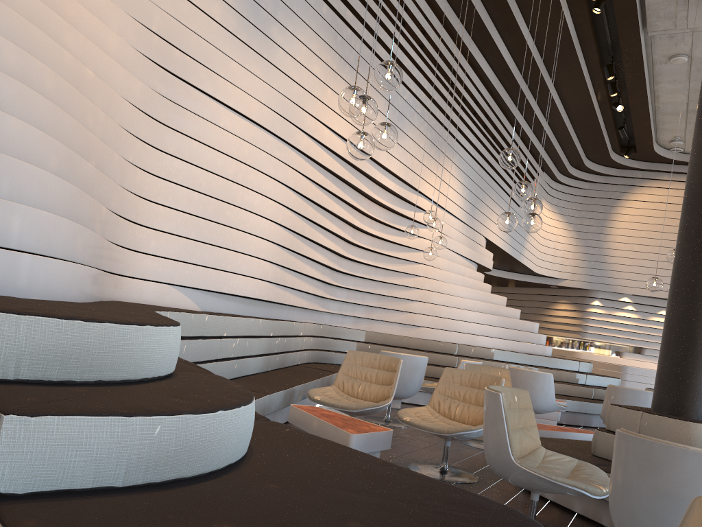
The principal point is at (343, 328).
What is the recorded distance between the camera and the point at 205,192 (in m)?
4.62

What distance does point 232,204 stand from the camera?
4967mm

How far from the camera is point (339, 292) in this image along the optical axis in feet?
26.7

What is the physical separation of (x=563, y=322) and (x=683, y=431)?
13530 millimetres

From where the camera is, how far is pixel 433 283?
8932 mm

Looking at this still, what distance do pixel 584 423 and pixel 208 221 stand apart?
6.37 metres

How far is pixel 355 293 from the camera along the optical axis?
8.40m

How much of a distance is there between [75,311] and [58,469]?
1.98 feet

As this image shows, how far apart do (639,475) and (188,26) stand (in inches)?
158

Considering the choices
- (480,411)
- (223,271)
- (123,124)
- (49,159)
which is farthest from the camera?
(223,271)

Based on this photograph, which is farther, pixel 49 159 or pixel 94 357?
pixel 49 159

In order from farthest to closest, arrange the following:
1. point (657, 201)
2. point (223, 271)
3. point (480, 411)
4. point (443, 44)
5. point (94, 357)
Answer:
point (657, 201), point (443, 44), point (223, 271), point (480, 411), point (94, 357)

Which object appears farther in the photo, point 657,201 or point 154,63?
point 657,201

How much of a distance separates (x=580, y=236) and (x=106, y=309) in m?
15.1

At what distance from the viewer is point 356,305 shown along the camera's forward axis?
8.52 metres

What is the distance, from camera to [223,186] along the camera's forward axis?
478 centimetres

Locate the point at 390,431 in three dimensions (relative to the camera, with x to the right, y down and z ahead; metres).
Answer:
(0.29, 0.64, 3.77)

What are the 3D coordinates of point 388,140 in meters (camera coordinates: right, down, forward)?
(0.27, -1.13, 3.63)

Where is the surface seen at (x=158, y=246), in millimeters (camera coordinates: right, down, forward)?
(-1313, -588, 4285)

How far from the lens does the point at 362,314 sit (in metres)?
8.59

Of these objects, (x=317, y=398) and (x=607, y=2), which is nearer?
(x=317, y=398)

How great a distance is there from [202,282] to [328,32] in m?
2.85

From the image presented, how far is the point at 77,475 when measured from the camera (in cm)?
127
